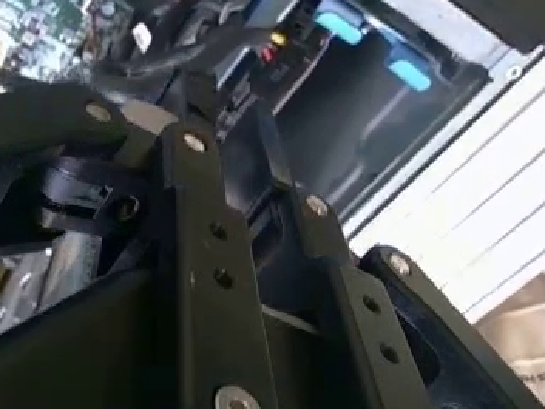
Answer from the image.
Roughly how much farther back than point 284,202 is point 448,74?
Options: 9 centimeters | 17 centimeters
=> 9 centimeters
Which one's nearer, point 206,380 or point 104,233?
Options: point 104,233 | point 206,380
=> point 206,380
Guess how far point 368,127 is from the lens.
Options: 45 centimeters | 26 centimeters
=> 26 centimeters
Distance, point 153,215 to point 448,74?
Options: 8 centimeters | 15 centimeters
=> 15 centimeters
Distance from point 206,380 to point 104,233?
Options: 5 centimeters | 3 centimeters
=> 5 centimeters
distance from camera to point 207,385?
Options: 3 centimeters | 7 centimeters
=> 7 centimeters
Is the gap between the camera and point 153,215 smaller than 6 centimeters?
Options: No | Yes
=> No
